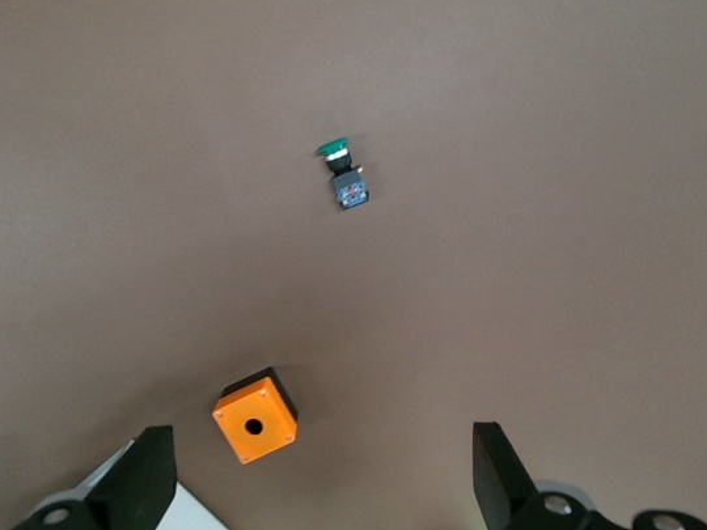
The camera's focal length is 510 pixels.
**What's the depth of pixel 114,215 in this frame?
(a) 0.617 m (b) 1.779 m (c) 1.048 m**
a

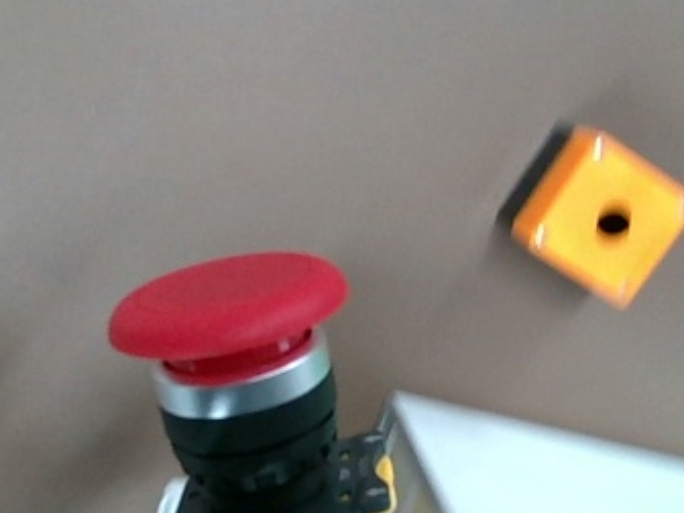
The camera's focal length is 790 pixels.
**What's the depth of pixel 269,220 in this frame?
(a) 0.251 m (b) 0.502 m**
b

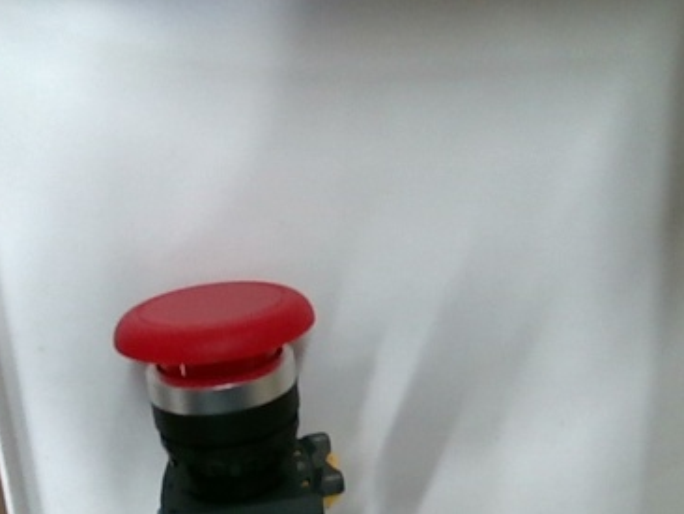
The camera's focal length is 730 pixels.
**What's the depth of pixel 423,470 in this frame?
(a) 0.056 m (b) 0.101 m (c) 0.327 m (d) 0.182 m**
d

